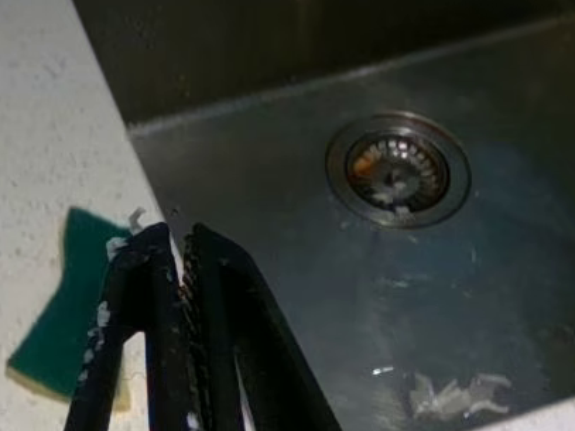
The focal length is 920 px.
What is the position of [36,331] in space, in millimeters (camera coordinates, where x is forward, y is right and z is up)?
(412, -117, -53)

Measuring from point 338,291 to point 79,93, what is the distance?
301mm

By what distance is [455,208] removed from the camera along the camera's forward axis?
802 mm

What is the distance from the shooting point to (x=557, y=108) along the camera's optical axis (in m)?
0.869

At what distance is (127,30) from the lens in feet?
2.319

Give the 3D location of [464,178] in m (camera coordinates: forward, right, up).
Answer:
(0.820, 0.142, 0.029)

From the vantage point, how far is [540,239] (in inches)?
31.19

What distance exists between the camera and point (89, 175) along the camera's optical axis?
19.33 inches

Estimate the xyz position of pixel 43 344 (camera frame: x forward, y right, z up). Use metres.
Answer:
(0.409, -0.113, -0.059)

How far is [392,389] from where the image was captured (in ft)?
2.297

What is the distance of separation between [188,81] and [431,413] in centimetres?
33.0

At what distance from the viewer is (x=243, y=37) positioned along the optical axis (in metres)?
0.769

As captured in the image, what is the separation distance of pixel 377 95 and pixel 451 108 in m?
0.064

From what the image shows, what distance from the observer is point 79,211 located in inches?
17.76

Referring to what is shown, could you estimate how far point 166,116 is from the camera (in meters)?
0.798
